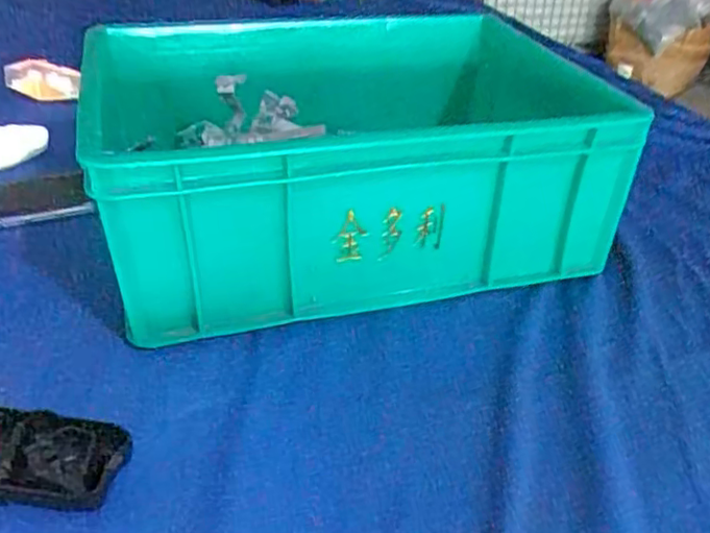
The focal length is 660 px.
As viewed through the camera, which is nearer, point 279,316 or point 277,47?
point 279,316

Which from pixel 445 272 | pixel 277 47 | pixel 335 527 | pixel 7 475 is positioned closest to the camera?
pixel 7 475

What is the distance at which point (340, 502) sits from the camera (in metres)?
0.483

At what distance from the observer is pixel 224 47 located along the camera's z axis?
2.148ft

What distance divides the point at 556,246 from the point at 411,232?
132 millimetres

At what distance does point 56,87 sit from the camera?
2.799 feet

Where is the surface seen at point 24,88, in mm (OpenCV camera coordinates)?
(-411, -221, 866)

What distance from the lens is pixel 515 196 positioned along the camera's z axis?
0.501m

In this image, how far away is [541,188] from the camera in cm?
50.3

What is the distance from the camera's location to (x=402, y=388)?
1.640 feet

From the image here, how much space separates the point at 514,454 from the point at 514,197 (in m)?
0.193

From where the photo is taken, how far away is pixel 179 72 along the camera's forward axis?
686 mm

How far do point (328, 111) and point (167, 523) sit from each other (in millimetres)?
462

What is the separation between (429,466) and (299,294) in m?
0.162

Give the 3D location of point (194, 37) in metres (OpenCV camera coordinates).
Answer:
(-0.152, -0.218, 0.653)

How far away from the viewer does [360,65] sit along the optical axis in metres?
0.704

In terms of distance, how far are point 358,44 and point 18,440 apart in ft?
1.574

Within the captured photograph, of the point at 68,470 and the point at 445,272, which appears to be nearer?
the point at 68,470

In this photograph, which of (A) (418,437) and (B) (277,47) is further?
(B) (277,47)

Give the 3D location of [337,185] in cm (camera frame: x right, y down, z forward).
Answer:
(-1.2, -5.4, 44.9)

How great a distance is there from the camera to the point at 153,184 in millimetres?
409

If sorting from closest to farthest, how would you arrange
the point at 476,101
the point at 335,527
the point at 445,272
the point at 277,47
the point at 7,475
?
the point at 7,475 → the point at 335,527 → the point at 445,272 → the point at 277,47 → the point at 476,101

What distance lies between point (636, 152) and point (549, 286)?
0.126 metres
